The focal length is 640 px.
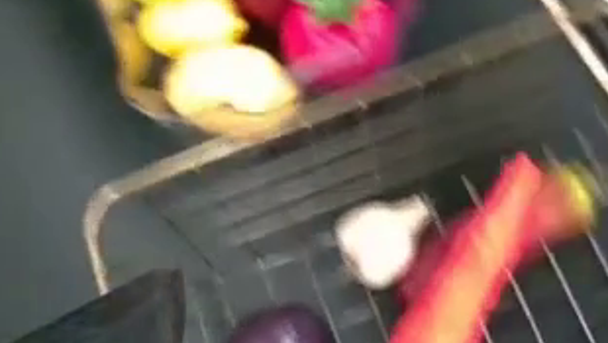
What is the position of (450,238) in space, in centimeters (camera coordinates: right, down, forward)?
(8.7, 4.0, 37.2)

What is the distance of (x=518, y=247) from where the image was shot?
35.5cm

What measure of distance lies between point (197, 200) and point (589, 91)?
0.276 meters

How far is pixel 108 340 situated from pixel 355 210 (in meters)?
0.342

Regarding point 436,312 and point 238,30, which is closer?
point 436,312

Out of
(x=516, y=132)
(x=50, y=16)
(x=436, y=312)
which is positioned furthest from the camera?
(x=50, y=16)

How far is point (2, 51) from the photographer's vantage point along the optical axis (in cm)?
49.1

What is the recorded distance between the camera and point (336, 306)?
399 millimetres

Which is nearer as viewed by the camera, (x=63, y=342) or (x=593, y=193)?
(x=63, y=342)

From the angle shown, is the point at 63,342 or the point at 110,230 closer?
the point at 63,342

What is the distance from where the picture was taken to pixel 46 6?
19.63 inches

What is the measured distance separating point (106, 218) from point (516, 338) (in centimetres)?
27.8

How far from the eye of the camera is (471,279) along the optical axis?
34.7 centimetres

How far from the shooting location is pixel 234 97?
398mm

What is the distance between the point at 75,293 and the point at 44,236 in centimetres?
4.7

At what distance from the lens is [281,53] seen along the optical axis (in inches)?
16.68

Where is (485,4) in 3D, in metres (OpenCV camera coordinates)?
(0.131, -0.120, 0.450)

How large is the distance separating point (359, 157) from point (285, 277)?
0.093 metres

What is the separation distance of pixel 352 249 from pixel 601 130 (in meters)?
0.189

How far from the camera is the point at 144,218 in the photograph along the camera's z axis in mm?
436

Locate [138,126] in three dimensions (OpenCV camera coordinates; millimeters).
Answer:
(-115, -31, 458)

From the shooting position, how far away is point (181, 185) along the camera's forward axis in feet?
1.440

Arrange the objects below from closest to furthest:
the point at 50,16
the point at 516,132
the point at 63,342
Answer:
1. the point at 63,342
2. the point at 516,132
3. the point at 50,16
